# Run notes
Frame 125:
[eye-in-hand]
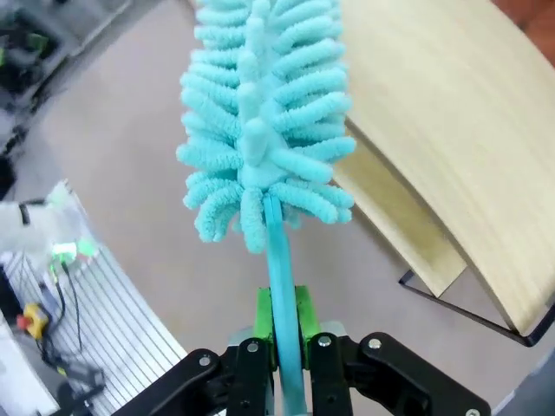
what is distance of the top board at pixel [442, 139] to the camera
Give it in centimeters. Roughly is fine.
About 18 centimeters.

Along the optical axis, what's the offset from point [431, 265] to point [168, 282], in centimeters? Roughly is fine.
About 20 centimeters.

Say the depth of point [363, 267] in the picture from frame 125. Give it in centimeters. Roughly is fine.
About 51 centimeters.

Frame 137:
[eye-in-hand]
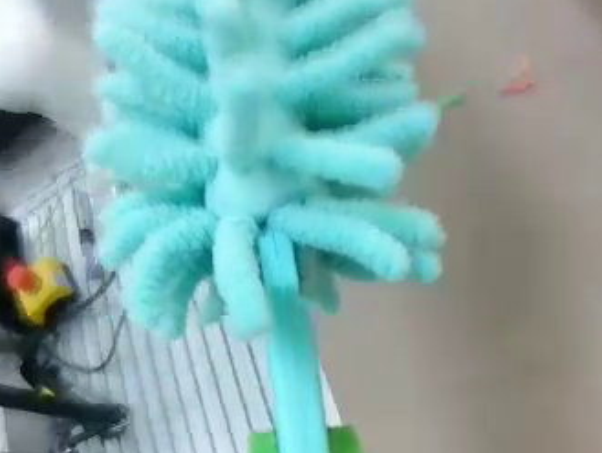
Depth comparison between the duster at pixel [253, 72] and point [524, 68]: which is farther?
Point [524, 68].

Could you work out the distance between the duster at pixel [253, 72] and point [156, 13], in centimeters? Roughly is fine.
About 3 centimeters.

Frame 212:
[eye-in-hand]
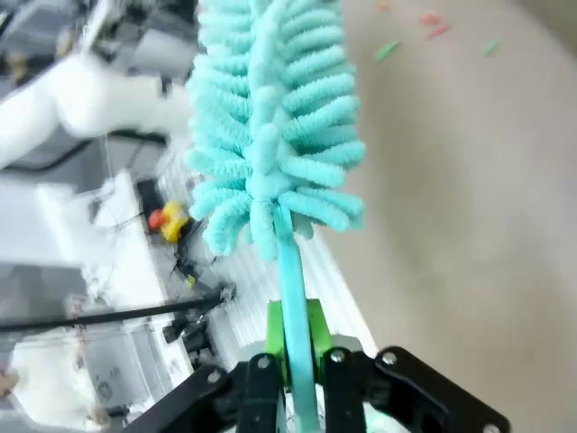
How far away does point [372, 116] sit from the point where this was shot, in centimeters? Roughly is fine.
About 37 centimeters.

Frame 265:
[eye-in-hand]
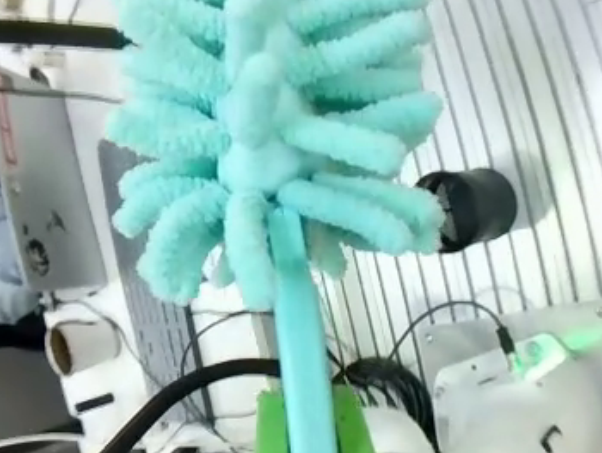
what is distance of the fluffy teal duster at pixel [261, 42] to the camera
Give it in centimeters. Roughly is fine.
About 14 centimeters.

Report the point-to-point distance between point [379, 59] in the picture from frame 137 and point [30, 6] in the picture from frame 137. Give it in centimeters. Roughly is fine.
About 66 centimeters.

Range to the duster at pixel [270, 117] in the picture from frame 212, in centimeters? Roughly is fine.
About 14 centimeters.

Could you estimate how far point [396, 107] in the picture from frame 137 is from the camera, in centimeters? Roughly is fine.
About 16 centimeters.

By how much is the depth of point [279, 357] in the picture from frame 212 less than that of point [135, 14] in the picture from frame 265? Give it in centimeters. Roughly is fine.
3 centimeters.

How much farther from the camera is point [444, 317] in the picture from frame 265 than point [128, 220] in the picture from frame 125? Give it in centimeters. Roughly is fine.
15 centimeters.

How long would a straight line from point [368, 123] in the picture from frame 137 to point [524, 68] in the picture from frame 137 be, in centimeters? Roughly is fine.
About 52 centimeters.

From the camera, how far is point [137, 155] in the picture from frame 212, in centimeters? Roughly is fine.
About 257 centimeters.

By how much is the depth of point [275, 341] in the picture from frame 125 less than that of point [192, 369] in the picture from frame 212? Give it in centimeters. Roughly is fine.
57 centimeters.

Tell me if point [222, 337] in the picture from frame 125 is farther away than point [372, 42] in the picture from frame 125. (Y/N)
Y.

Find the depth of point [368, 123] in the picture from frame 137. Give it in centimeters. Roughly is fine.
About 16 centimeters.

